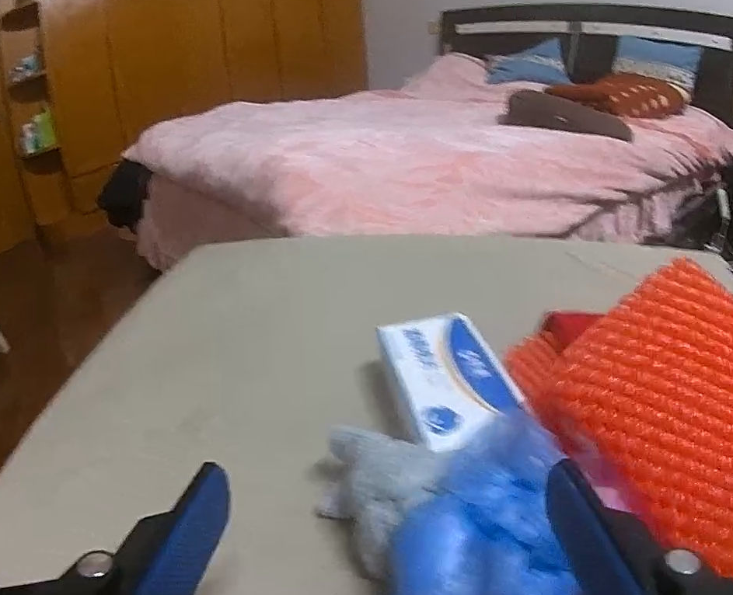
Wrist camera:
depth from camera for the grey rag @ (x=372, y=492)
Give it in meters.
0.168 meters.
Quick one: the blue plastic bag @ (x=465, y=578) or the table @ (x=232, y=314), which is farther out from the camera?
The table.
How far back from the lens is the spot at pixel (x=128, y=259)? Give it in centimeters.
208.0 centimeters.
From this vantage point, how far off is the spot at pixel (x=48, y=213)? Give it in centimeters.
253.9 centimeters.
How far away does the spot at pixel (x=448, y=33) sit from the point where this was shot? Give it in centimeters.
263.7 centimeters.
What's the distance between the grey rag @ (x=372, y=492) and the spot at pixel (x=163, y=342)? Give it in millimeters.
245 millimeters.
